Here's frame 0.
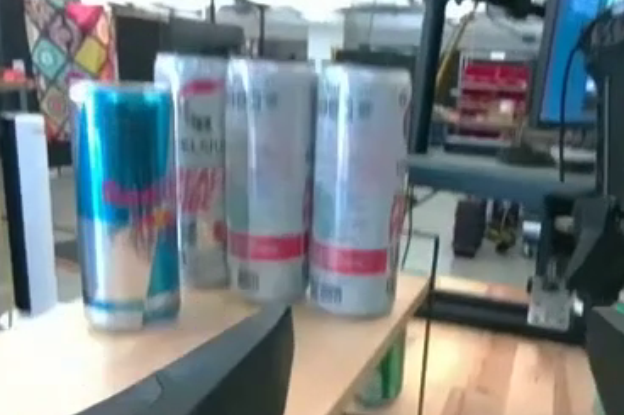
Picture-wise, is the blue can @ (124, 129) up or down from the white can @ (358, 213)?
up
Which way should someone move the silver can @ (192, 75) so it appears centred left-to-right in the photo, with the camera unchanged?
right
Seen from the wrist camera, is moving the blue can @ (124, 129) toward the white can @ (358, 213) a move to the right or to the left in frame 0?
right
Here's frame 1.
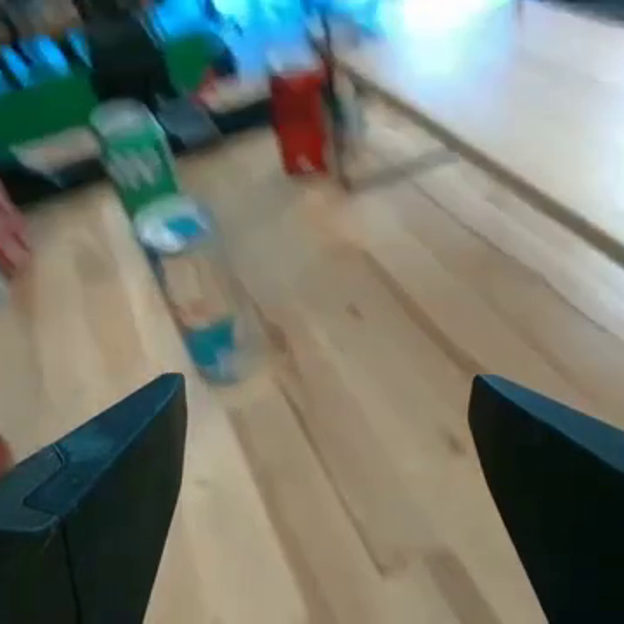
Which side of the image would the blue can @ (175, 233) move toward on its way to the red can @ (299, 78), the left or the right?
right
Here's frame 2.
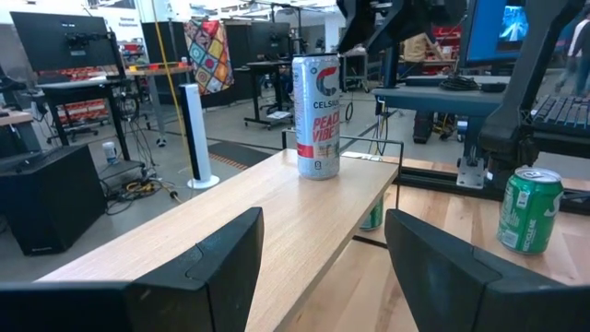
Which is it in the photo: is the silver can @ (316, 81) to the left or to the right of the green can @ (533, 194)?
left
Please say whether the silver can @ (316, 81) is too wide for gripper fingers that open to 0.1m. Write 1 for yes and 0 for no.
0
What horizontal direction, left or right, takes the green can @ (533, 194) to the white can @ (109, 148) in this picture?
left
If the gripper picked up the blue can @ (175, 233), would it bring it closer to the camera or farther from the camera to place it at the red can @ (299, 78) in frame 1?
farther
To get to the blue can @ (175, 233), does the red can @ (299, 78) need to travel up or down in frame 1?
down
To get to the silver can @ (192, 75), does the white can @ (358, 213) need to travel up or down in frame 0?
up
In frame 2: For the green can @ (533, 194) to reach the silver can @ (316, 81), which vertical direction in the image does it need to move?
up
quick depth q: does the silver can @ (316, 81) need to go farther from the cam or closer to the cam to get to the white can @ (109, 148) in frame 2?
farther
